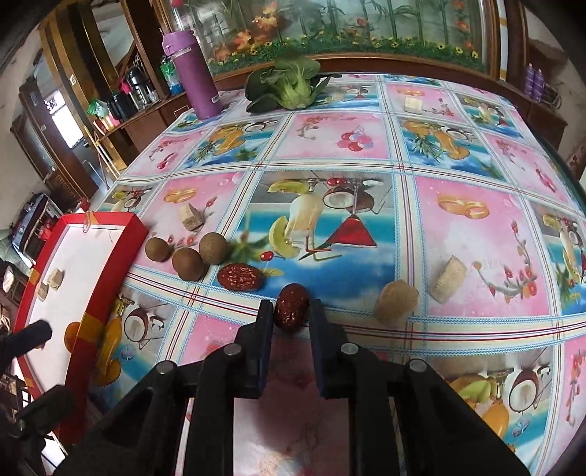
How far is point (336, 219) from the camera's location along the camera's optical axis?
167 mm

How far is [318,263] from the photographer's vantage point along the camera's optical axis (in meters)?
0.149

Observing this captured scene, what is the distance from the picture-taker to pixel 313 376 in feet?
0.353

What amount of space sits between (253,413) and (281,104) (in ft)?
1.280

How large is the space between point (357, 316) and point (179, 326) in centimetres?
12.1

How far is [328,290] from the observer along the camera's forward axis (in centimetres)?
13.6

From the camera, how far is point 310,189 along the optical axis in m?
0.190

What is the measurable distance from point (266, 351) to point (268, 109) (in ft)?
1.219

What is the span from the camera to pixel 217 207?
0.673ft

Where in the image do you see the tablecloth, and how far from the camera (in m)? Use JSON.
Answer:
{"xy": [476, 237], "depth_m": 0.130}

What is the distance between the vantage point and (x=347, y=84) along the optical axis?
0.347 m

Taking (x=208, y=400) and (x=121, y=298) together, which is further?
(x=121, y=298)

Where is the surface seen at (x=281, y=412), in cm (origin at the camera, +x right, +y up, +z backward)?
(-0.5, -8.8, -9.8)

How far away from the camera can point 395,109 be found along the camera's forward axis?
270 mm

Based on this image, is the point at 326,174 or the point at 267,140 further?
the point at 267,140

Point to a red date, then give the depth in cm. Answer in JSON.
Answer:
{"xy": [291, 308], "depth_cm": 11.9}

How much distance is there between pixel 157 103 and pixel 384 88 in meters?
1.430

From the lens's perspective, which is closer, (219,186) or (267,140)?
(219,186)

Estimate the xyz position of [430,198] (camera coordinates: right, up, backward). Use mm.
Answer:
(117, 42, -159)
